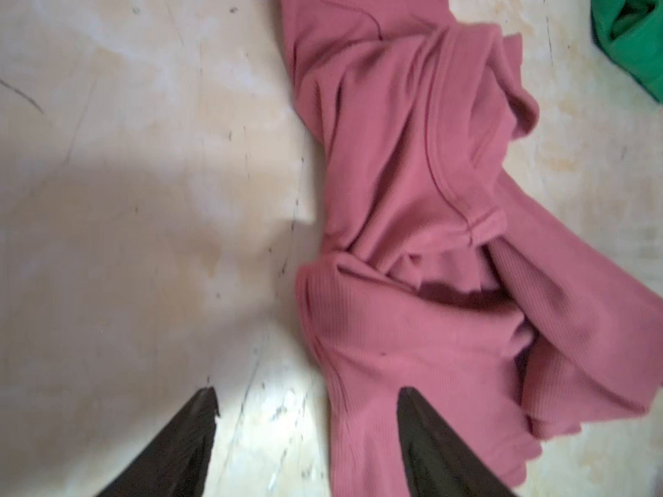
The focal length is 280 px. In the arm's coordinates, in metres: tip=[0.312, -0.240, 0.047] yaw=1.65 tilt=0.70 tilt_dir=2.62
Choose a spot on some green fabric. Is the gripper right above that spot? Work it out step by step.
Green fabric: pixel (628, 25)
Going straight down, the gripper lands at: (266, 372)
Gap right in the picture: about 0.356 m
Gap up in the picture: about 0.273 m
Picture right, in the arm's axes = (cos(yaw), sin(yaw)) = (cos(1.65), sin(1.65)) = (-0.079, 0.997)
Picture up, in the arm's axes = (-sin(yaw), cos(yaw)) = (-0.997, -0.079)
Move = gap right * picture right + gap up * picture up = 0.356 * (-0.079, 0.997) + 0.273 * (-0.997, -0.079) = (-0.300, 0.333) m
Target = tip + move = (0.312, -0.240) + (-0.300, 0.333) = (0.012, 0.093) m
Distance to move = sqrt((-0.300)^2 + 0.333^2) = 0.448 m
Lined up (within 0.02 m)? 0.448 >= 0.02, so no
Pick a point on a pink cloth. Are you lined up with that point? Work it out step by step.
Pink cloth: pixel (448, 280)
Going straight down, the gripper lands at: (266, 372)
Gap right in the picture: about 0.107 m
Gap up in the picture: about 0.039 m
Picture right, in the arm's axes = (cos(yaw), sin(yaw)) = (cos(1.65), sin(1.65)) = (-0.079, 0.997)
Picture up, in the arm's axes = (-sin(yaw), cos(yaw)) = (-0.997, -0.079)
Move = gap right * picture right + gap up * picture up = 0.107 * (-0.079, 0.997) + 0.039 * (-0.997, -0.079) = (-0.047, 0.104) m
Target = tip + move = (0.312, -0.240) + (-0.047, 0.104) = (0.265, -0.136) m
Distance to move = sqrt((-0.047)^2 + 0.104^2) = 0.114 m
Lined up (within 0.02 m)? 0.114 >= 0.02, so no
